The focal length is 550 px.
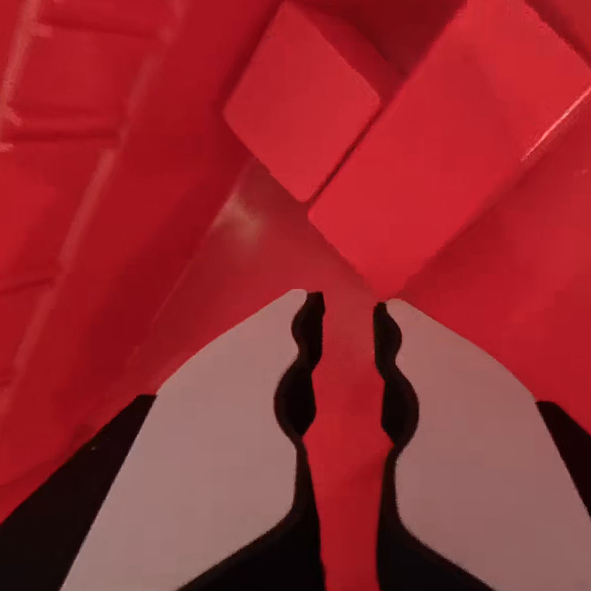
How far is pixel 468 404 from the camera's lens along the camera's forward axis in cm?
8.9

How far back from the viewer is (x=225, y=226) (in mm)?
183

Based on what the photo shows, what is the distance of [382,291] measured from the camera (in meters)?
0.127

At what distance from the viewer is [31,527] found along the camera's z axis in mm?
72

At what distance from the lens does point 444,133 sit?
0.362 feet
